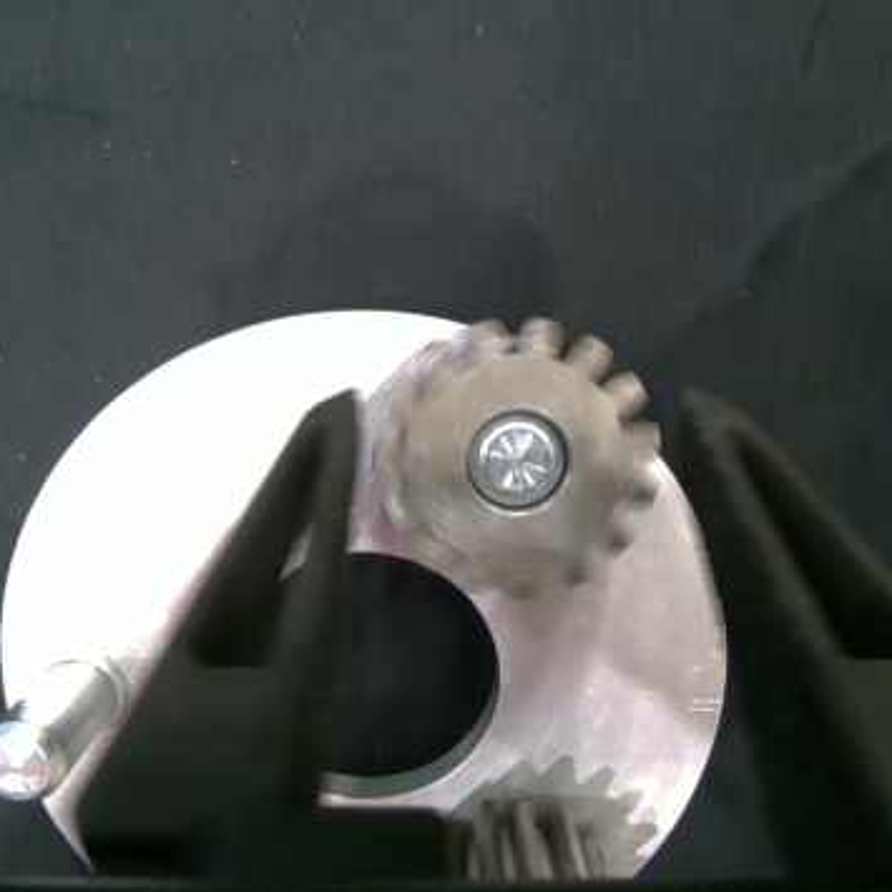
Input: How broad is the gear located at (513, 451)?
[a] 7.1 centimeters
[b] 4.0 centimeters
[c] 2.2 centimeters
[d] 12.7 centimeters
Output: [b] 4.0 centimeters
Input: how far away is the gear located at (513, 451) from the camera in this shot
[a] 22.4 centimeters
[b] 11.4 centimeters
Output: [b] 11.4 centimeters
